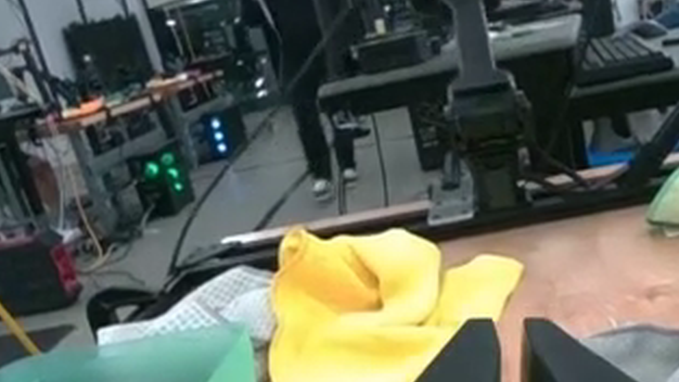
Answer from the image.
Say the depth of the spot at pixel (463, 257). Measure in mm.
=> Roughly 696 mm from the viewpoint.
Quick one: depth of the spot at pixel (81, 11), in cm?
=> 497.9 cm from the camera.
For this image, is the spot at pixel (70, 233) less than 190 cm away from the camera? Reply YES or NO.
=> NO.
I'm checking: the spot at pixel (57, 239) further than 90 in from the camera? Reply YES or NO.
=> YES.
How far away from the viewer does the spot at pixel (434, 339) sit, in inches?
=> The depth is 19.7 in.
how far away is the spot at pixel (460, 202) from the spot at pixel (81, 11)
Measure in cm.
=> Approximately 470.6 cm.
